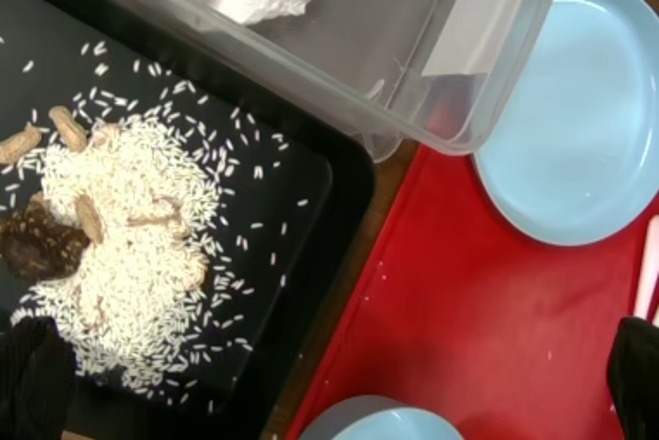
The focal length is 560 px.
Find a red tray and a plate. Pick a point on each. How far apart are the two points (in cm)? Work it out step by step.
Red tray: at (473, 336), depth ≈ 38.6 cm
Plate: at (576, 153), depth ≈ 41.3 cm
Offset across the image ≈ 15.1 cm
Depth offset = 41.3 - 38.6 = 2.7 cm
Distance = √(offset across the image² + depth offset²) = √(15.1² + 2.7²) = 15.3 cm
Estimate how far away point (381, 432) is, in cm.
35.2
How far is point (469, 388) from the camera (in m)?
0.386
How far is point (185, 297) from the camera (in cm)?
30.9
